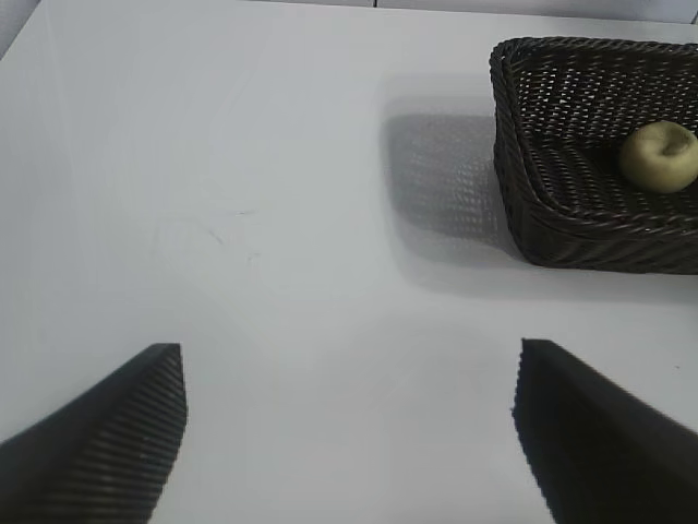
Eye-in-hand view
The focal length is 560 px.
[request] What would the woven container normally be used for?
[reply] It is normally used for holding or carrying things such as fruit or bread.
[request] What is the distance between the point at (659, 155) and the basket at (545, 197), measured point to point in inches?
[reply] 6.6 in
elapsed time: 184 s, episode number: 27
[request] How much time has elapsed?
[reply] The elapsed time is 184 seconds.
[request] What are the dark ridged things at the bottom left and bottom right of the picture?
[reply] They are the two fingers of a gripper.
[request] Which object, the point at (659, 155) or pixel (459, 296), has more distance to the camera?
[reply] The point at (659, 155) is farther.
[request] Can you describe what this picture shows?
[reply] A dark woven basket with a pale yellowish round fruit-like object in it sits on a white table, with two dark ridged gripper fingers in the foreground.
[request] Checking: how far is pixel (572, 254) from my camera right now in inches?
[reply] I'd say 15.5 in.
